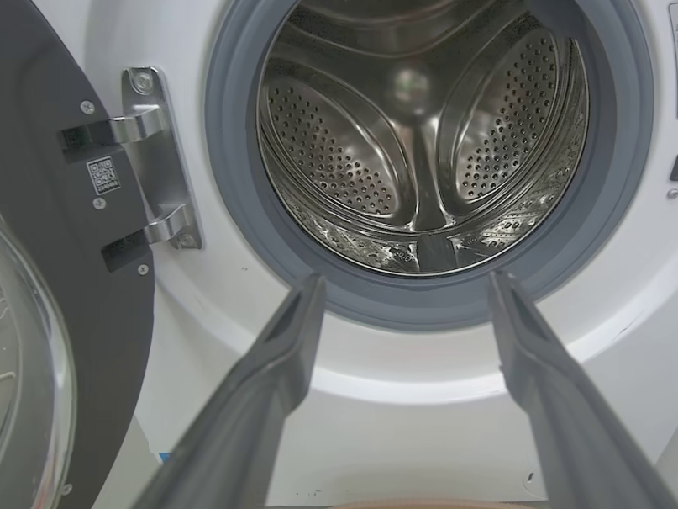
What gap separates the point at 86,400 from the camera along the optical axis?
0.986ft

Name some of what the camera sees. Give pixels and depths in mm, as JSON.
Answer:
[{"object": "drum", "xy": [417, 128], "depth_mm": 680}]

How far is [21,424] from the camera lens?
241 millimetres

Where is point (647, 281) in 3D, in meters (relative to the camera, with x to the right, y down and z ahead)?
(0.283, 0.025, 0.339)

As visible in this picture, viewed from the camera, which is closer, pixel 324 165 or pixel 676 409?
pixel 676 409

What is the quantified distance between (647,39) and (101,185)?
1.233 ft

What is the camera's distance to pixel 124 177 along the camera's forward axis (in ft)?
0.980

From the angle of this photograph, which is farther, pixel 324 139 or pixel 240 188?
pixel 324 139

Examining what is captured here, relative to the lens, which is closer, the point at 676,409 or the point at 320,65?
the point at 676,409

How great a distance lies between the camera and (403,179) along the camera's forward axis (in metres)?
0.727

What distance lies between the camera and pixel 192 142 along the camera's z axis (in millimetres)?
338

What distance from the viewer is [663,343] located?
1.162 ft

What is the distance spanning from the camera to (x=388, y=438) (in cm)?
46.3

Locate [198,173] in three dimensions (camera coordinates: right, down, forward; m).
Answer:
(-0.108, -0.063, 0.350)

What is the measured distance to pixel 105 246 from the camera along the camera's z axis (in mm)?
298

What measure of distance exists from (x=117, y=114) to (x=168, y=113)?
0.035m

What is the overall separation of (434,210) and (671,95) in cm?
48.7

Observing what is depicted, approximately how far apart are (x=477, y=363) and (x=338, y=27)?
19.88 inches
